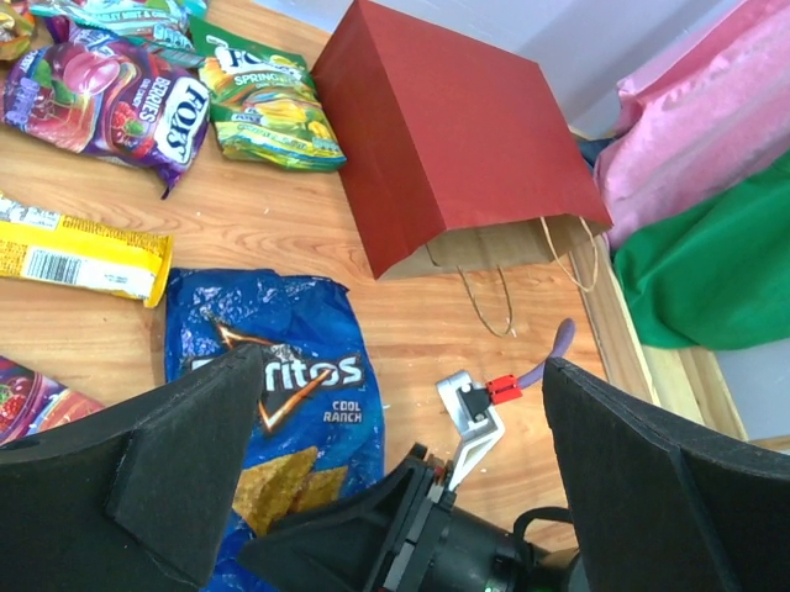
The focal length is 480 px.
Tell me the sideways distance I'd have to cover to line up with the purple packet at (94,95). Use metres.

0.245 m to the left

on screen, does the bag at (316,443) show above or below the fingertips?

below

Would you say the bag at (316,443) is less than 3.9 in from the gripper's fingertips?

nope

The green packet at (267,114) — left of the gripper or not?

yep

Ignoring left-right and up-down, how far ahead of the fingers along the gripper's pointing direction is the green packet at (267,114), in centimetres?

around 35.8 cm

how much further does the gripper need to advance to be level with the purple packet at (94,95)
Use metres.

around 0.273 m

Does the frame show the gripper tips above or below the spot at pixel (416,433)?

above

